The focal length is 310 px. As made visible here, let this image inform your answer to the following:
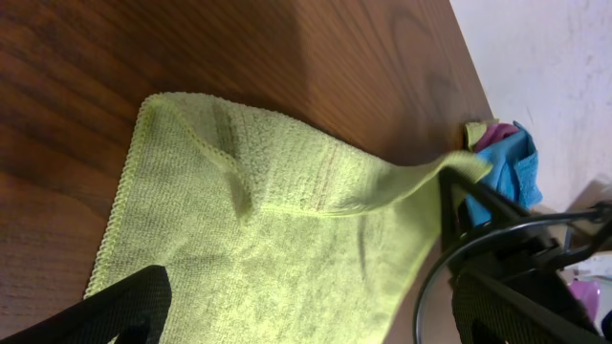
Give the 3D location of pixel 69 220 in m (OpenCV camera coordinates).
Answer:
(-0.102, 0.020, 0.131)

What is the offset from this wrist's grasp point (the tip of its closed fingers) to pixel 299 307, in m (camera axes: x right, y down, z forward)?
(-0.006, 0.074, 0.152)

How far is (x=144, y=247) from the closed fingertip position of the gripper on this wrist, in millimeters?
102

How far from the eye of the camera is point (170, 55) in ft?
0.496

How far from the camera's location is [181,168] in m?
0.163

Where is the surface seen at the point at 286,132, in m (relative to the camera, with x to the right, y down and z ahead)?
(-0.014, -0.027, 0.204)

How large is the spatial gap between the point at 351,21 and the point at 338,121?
80 millimetres

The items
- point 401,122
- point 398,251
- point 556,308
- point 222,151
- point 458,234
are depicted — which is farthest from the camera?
point 398,251

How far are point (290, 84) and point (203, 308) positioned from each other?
152mm

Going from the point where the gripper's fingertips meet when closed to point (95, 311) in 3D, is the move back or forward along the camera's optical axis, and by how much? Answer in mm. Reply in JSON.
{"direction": "back", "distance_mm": 31}

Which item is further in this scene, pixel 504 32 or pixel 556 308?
pixel 504 32

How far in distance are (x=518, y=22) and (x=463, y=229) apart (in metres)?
0.316

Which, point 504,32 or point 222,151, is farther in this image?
point 504,32

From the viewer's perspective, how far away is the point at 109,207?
0.464 feet

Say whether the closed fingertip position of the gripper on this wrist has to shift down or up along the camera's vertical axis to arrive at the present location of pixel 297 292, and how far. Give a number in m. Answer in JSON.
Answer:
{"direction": "down", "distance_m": 0.060}

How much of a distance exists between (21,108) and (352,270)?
0.261 m

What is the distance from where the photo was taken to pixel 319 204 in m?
0.239

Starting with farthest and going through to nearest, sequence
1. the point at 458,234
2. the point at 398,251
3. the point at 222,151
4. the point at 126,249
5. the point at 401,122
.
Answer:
the point at 398,251 > the point at 401,122 > the point at 458,234 > the point at 222,151 > the point at 126,249

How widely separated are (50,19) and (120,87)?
32mm

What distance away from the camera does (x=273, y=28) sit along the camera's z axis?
0.194 m

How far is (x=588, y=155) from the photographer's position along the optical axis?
0.672m

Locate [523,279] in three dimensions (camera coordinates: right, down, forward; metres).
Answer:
(0.156, 0.077, 0.223)

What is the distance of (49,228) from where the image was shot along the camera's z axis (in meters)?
0.127

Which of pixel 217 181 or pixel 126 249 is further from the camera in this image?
pixel 217 181

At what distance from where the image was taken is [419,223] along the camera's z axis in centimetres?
36.9

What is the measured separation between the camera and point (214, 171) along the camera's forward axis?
0.584 feet

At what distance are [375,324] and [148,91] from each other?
32.4cm
